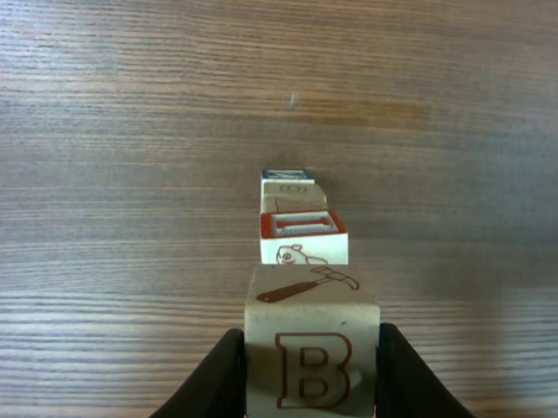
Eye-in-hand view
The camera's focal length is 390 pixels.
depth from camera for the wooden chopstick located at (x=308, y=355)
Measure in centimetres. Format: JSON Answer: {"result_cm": null}
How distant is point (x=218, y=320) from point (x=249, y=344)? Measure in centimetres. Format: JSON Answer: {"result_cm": 19}
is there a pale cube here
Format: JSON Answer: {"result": true}
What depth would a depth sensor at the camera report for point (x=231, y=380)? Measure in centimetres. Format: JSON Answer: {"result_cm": 8}
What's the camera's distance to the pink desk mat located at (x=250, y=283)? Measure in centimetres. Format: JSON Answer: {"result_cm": null}
